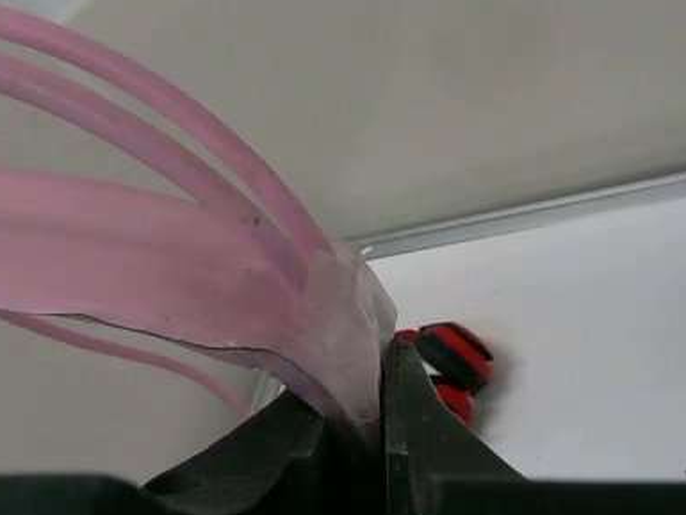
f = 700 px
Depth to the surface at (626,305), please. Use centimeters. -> 71.2
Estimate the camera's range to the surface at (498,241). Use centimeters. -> 87.8
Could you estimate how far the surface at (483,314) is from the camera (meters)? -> 0.823
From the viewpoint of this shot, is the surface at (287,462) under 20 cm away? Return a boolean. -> true
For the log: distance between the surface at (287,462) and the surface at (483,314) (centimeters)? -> 76.2
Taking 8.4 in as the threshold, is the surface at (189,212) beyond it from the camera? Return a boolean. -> false
